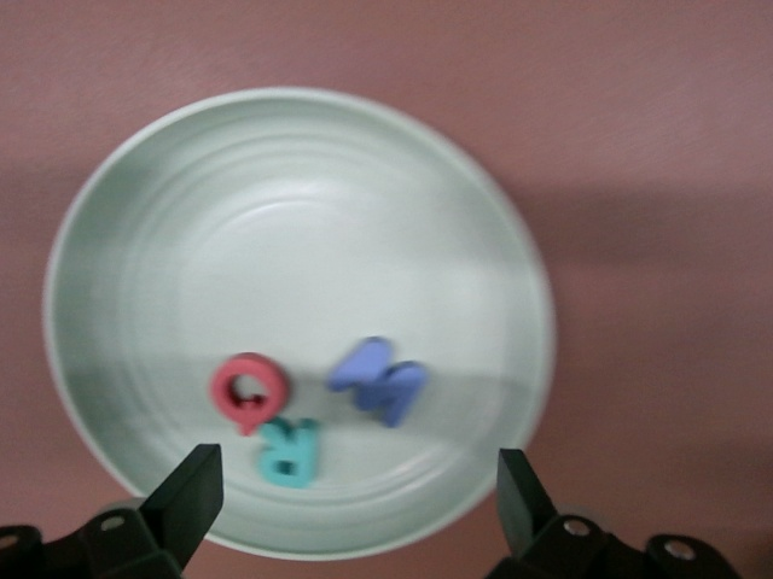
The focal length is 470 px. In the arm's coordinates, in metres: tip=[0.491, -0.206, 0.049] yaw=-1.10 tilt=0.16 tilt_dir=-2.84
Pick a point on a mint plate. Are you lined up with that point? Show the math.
Mint plate: at (303, 181)
Where the gripper would land: (369, 411)
Error right in the image ≈ -0.024 m
Error up in the image ≈ 0.099 m
Image right, in the arm's axes = (cos(yaw), sin(yaw)) = (cos(-1.10), sin(-1.10)) = (0.454, -0.891)
Image up, in the arm's axes = (-sin(yaw), cos(yaw)) = (0.891, 0.454)
Move = error right · image right + error up · image up = -0.024 · (0.454, -0.891) + 0.099 · (0.891, 0.454) = (0.077, 0.066) m
Target = tip + move = (0.491, -0.206) + (0.077, 0.066) = (0.568, -0.140) m
Distance to move = √(0.077² + 0.066²) = 0.101 m
Lined up (within 0.02 m)? 0.101 ≥ 0.02, so no
